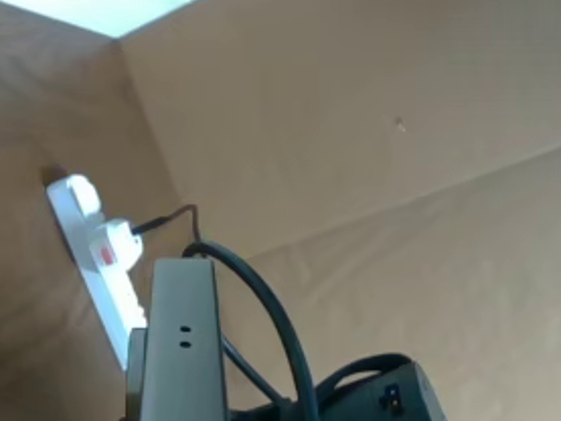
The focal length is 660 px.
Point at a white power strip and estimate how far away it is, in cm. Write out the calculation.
Location: (104, 245)
Endpoints: (84, 278), (140, 254)
Size in pixels = √((140 − 84)² + (278 − 254)²) = 61 px
Actual size ≈ 6.2 cm
Depth = focal length × actual size ÷ size in pixels = 660 × 6.2 ÷ 61 = 67.1 cm
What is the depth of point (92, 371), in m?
0.624
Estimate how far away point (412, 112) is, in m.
0.973
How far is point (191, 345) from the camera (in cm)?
10.3
